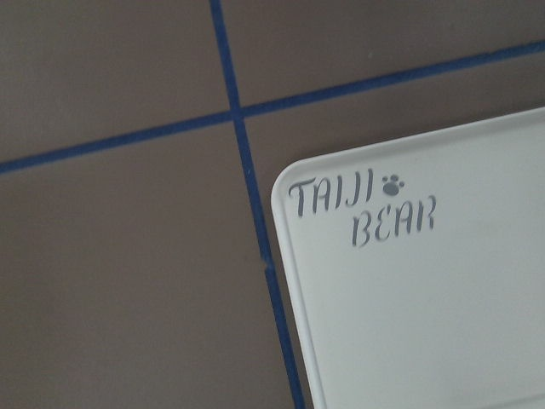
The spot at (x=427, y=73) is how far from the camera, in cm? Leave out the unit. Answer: 36.1
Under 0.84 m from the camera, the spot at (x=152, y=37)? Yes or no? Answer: yes
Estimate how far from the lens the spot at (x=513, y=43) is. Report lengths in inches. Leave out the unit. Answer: 14.2
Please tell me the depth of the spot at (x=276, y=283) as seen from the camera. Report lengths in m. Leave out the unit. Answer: 0.366
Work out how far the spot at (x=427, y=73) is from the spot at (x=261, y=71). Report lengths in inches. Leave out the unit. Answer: 5.9
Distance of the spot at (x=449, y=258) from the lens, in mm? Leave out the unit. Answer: 363
